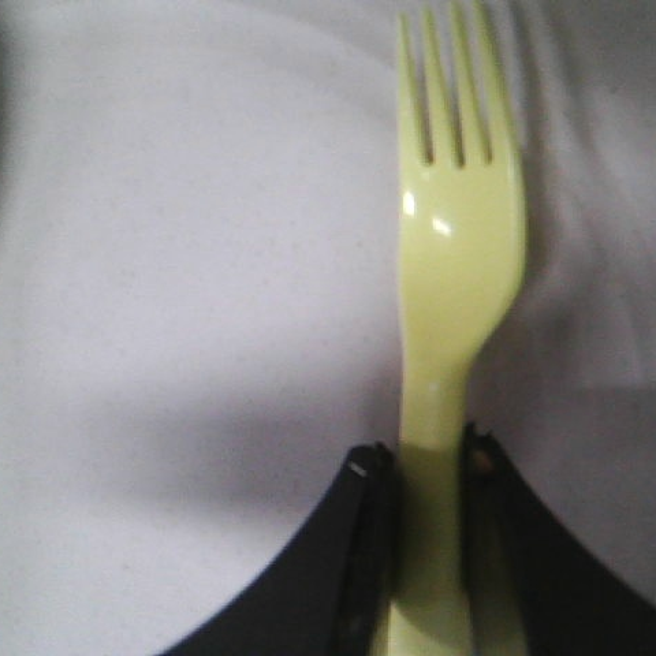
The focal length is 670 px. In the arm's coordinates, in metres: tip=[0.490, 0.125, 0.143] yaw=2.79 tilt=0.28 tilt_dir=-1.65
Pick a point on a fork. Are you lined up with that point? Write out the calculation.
Fork: pixel (462, 187)
Where the gripper would land: (431, 496)
Offset right in the image ≈ 0.006 m
Offset up in the image ≈ 0.052 m
Image right, in the arm's axes = (cos(yaw), sin(yaw)) = (cos(2.79), sin(2.79)) = (-0.939, 0.344)
Image up, in the arm's axes = (-sin(yaw), cos(yaw)) = (-0.344, -0.939)
Move = offset right * image right + offset up * image up = 0.006 * (-0.939, 0.344) + 0.052 * (-0.344, -0.939) = (-0.024, -0.047) m
Target = tip + move = (0.490, 0.125) + (-0.024, -0.047) = (0.466, 0.078) m
Length of the move = sqrt((-0.024)^2 + (-0.047)^2) = 0.053 m
Lined up (within 0.02 m)? 0.053 >= 0.02, so no
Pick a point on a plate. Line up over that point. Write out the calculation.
Plate: pixel (192, 349)
Where the gripper would land: (431, 496)
Offset right in the image ≈ -0.045 m
Offset up in the image ≈ 0.025 m
Image right, in the arm's axes = (cos(yaw), sin(yaw)) = (cos(2.79), sin(2.79)) = (-0.939, 0.344)
Image up, in the arm's axes = (-sin(yaw), cos(yaw)) = (-0.344, -0.939)
Move = offset right * image right + offset up * image up = -0.045 * (-0.939, 0.344) + 0.025 * (-0.344, -0.939) = (0.034, -0.039) m
Target = tip + move = (0.490, 0.125) + (0.034, -0.039) = (0.524, 0.086) m
Length of the move = sqrt(0.034^2 + (-0.039)^2) = 0.052 m
Lined up to begin with (within 0.02 m)? 0.052 >= 0.02, so no
